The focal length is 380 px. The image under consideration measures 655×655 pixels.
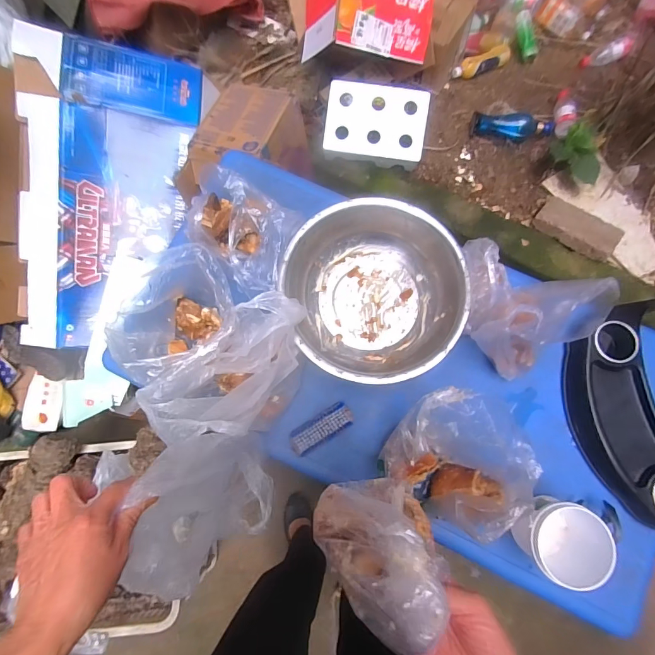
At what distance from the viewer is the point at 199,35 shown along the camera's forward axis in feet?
3.815

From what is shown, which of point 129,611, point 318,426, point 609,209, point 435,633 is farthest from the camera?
point 609,209

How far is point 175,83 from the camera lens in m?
1.024

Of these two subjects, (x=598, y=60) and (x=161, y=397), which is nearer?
(x=161, y=397)

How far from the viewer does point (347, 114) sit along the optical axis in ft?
3.545

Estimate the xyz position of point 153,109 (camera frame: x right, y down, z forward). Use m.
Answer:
(-0.467, -0.583, 1.025)

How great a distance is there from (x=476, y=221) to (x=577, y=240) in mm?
287

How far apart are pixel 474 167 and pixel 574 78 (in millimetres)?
515

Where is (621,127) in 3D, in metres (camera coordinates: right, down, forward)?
(0.907, -0.615, 1.181)

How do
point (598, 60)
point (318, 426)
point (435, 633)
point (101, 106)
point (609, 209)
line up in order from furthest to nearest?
point (598, 60) > point (609, 209) > point (101, 106) > point (318, 426) > point (435, 633)

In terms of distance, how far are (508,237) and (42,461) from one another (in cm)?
131.0

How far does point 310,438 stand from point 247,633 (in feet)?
1.027

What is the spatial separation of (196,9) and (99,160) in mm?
503

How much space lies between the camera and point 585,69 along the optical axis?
51.38 inches

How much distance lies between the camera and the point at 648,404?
727mm

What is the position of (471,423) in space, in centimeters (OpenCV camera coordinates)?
(23.9, 15.9, 63.5)

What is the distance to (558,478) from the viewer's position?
29.21 inches

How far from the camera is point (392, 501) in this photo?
0.432 m

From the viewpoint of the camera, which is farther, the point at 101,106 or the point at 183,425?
the point at 101,106

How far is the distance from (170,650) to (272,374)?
3.263 feet

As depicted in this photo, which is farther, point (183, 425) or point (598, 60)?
point (598, 60)

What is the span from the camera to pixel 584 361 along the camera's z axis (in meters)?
0.737

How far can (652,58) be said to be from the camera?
120.6 cm
